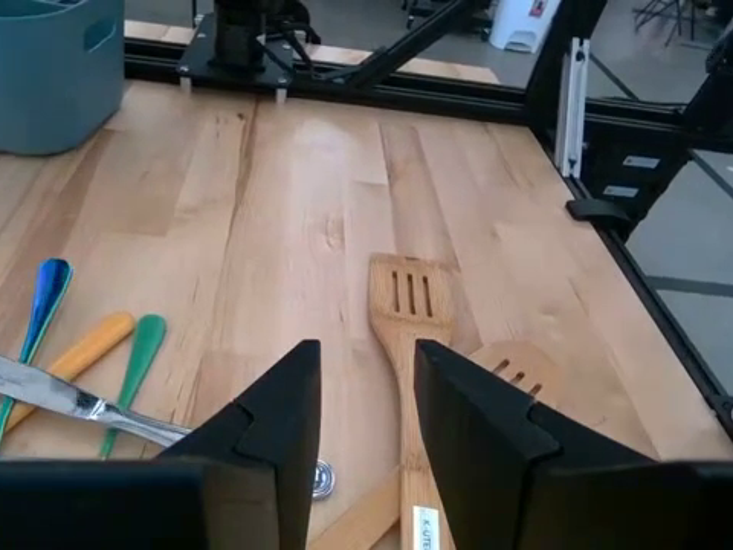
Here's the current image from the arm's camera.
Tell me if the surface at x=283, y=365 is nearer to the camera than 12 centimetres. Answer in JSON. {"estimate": true}
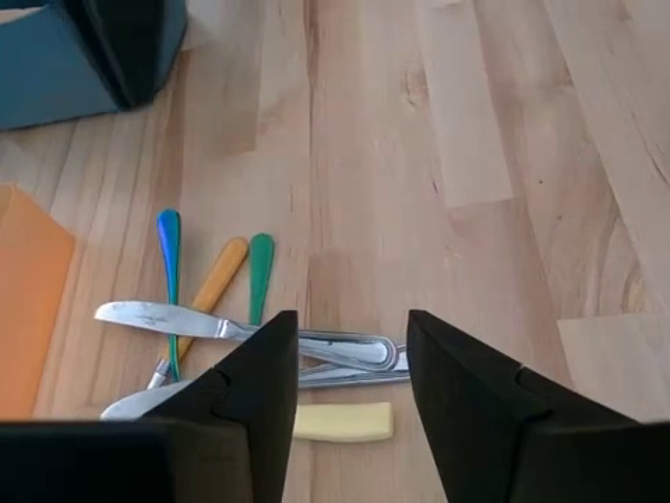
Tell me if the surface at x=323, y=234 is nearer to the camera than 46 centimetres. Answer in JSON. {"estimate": true}
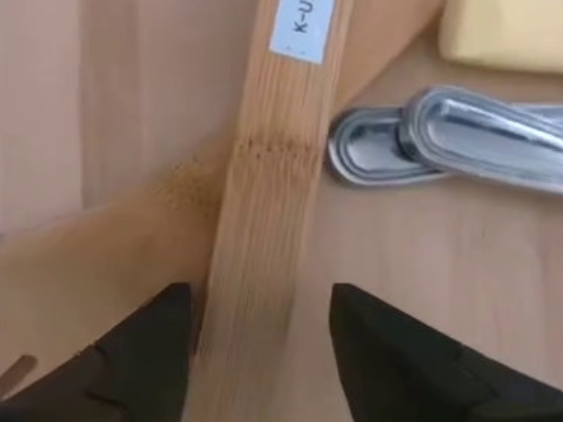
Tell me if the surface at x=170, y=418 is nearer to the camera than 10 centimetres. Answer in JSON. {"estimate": true}
